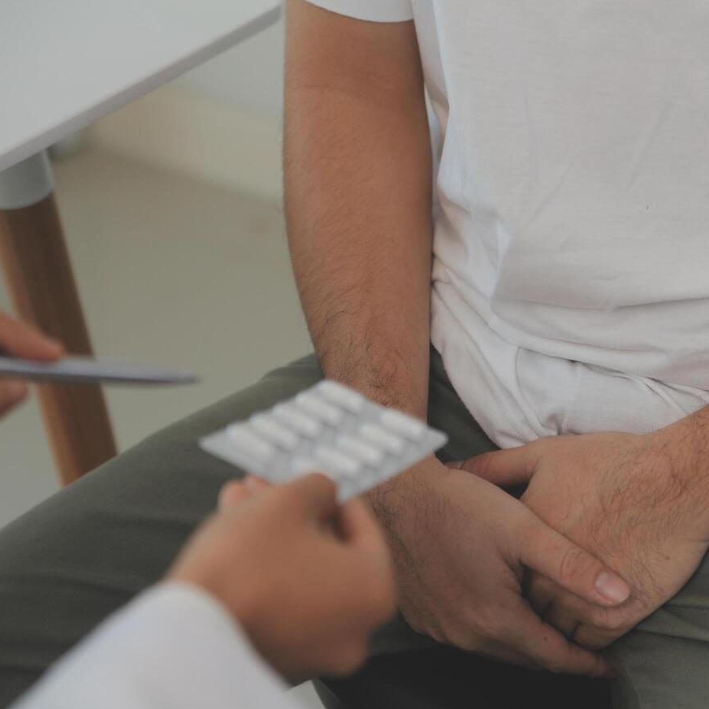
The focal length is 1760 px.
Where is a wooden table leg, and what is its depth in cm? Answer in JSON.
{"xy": [49, 308], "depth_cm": 126.5}
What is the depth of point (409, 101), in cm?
105.7
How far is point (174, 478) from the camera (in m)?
0.964
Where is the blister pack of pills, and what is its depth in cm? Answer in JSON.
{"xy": [326, 440], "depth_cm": 73.7}
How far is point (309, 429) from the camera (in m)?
0.734
